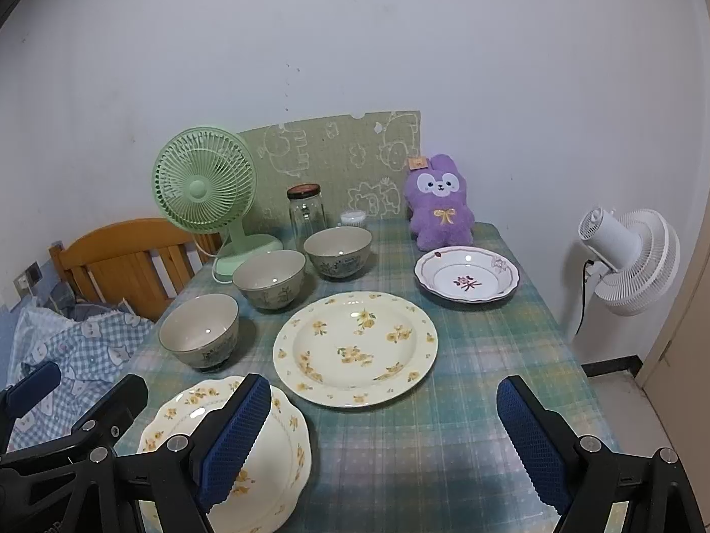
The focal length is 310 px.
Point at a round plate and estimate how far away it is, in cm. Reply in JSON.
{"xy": [355, 349], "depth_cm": 40.4}
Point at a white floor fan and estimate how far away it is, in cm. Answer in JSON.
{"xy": [636, 246], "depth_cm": 54.8}
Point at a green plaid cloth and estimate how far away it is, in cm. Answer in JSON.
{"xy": [420, 497], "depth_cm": 24.1}
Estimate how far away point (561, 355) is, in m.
0.37
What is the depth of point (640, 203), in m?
0.68
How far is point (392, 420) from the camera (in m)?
0.32
